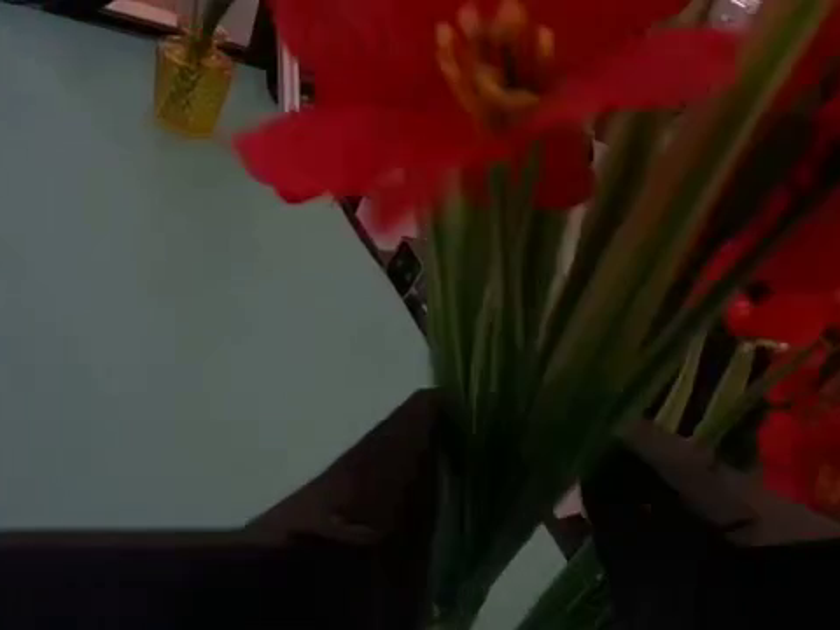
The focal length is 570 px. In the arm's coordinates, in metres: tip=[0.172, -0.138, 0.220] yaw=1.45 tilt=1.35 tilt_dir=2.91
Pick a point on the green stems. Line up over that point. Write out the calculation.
Green stems: pixel (499, 457)
Spot straight below the gripper: below the picture
Offset right in the picture: about -0.009 m
Offset up in the picture: about -0.020 m (measured in the arm's xy plane; from this camera angle, the point appears above the landing spot)
Picture right, in the arm's axes = (cos(yaw), sin(yaw)) = (cos(1.45), sin(1.45)) = (0.121, 0.993)
Picture up, in the arm's axes = (-sin(yaw), cos(yaw)) = (-0.993, 0.121)
Move = offset right * picture right + offset up * picture up = -0.009 * (0.121, 0.993) + (-0.020) * (-0.993, 0.121) = (0.019, -0.011) m
Goal = tip + move = (0.172, -0.138) + (0.019, -0.011) = (0.191, -0.149) m
Length of the move = sqrt(0.019^2 + (-0.011)^2) = 0.022 m
Lined up already (within 0.02 m)? 0.022 >= 0.02, so no
